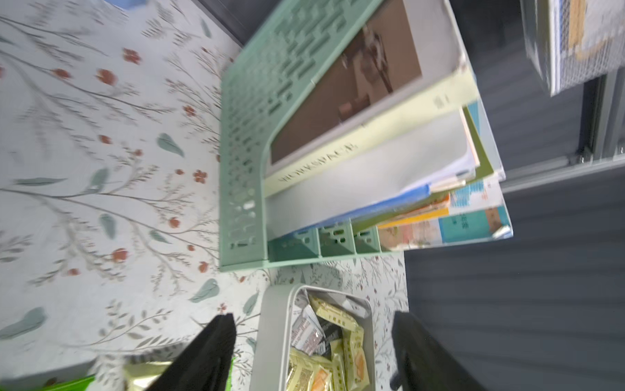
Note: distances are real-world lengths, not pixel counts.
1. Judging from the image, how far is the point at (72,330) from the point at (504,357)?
742 millimeters.
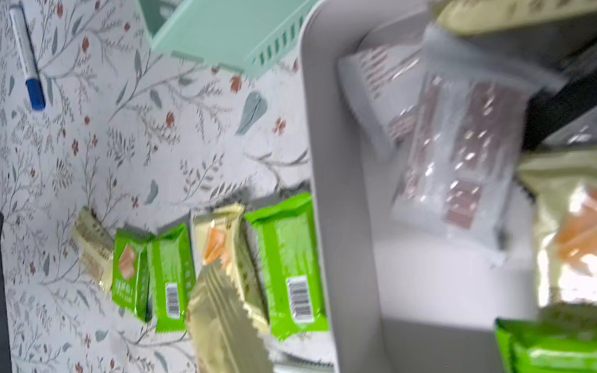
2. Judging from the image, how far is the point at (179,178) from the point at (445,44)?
227 millimeters.
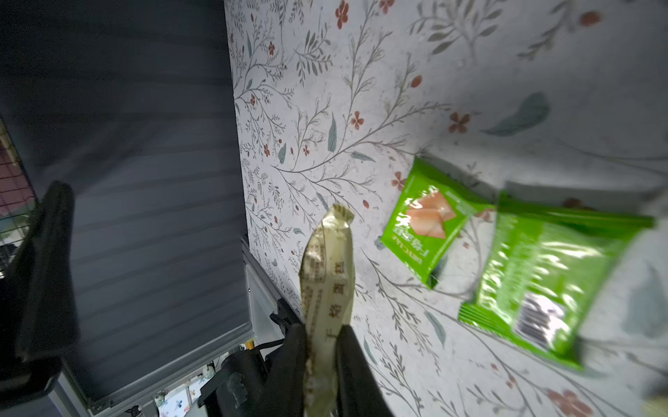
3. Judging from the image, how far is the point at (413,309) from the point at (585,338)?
97 millimeters.
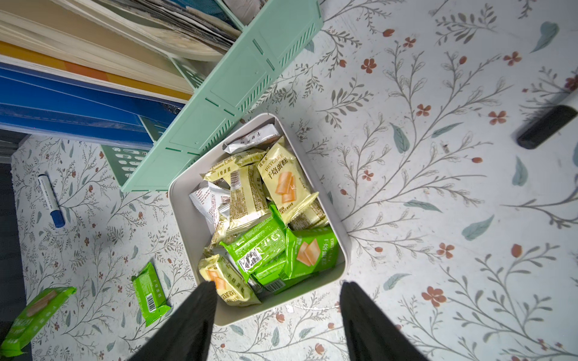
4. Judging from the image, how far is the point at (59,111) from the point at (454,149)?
395 millimeters.
